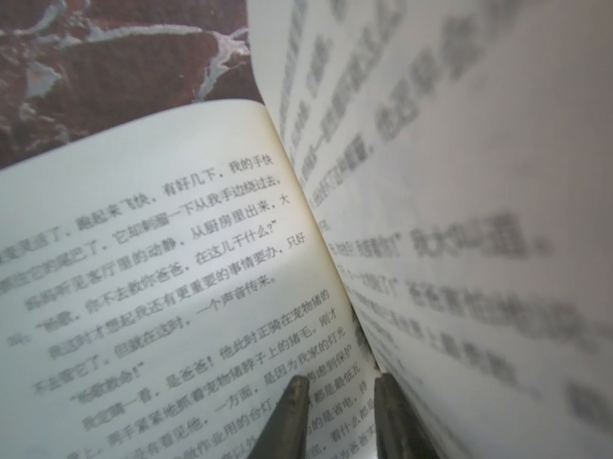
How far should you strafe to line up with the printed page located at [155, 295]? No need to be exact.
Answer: 6 cm to the left
